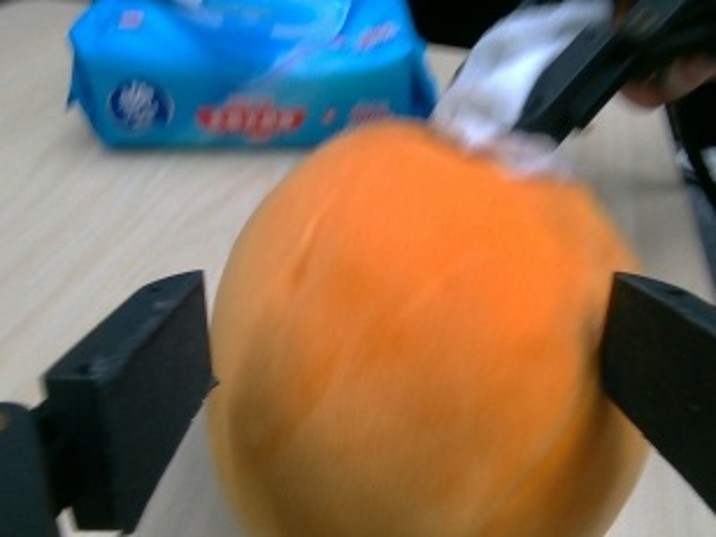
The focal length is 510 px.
**Question:** Is it the bunched white wipe at (517, 80) or the spot at (314, 22) that's closer to the camera? Format: JSON
**Answer:** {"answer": "bunched white wipe at (517, 80)"}

**Question:** Work out how far the bunched white wipe at (517, 80) is from the spot at (535, 361). I need it in centimetres. Format: JSON
**Answer:** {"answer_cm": 7.1}

**Question:** ok so the spot at (191, 126) and the spot at (535, 361), which one is further away from the camera in this shot
Format: JSON
**Answer:** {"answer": "spot at (191, 126)"}

**Question:** Using depth, how far is the spot at (191, 126) from the spot at (431, 468), in centimetres? Format: JSON
**Answer:** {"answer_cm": 25.3}

